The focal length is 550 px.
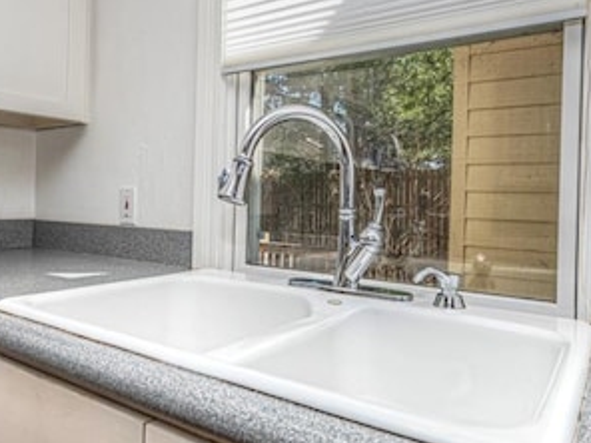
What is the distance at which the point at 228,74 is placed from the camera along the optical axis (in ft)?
4.54

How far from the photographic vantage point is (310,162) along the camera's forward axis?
53.5 inches

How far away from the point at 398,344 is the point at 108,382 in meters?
0.50

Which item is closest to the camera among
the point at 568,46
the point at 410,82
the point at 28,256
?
the point at 568,46

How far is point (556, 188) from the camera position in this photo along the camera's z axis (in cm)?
103

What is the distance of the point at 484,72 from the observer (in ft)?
3.62

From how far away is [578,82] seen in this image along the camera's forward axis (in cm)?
100

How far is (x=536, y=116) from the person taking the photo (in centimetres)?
105

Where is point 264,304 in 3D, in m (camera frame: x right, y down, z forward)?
(-0.07, 0.17, 1.14)

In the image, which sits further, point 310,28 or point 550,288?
point 310,28

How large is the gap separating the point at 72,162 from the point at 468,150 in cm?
121

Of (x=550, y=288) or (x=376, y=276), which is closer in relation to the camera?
(x=550, y=288)

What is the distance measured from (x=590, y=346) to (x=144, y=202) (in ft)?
3.75

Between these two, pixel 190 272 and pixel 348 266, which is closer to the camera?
pixel 348 266

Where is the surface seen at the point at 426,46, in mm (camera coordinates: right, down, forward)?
(262, -357, 1121)

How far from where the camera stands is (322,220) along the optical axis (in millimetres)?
1336

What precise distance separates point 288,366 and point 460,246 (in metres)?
0.50

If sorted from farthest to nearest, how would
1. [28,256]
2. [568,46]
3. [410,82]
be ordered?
[28,256]
[410,82]
[568,46]

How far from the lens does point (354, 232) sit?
3.86ft

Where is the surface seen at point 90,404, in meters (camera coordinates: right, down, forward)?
(-0.26, 0.23, 0.69)

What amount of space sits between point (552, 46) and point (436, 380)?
2.12 ft

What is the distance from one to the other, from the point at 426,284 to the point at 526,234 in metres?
0.22

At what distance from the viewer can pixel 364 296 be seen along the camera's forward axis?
3.42 ft
